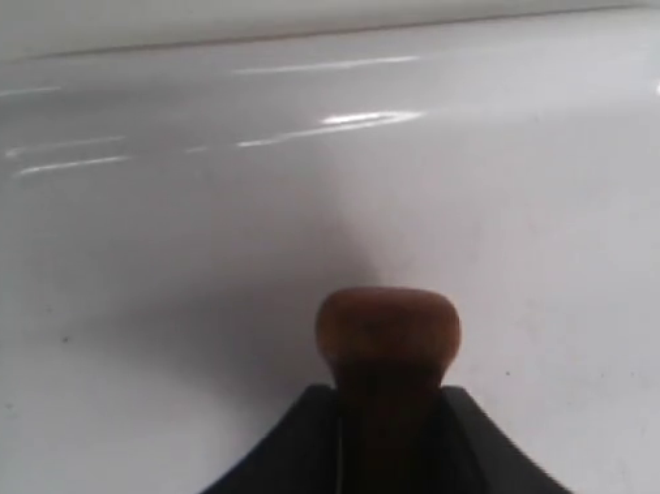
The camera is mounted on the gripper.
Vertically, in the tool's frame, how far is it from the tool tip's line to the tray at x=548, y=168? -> Up by 4.5 cm
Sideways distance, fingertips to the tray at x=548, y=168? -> Right by 4.1 cm
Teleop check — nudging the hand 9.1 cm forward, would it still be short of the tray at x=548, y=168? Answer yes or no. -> No
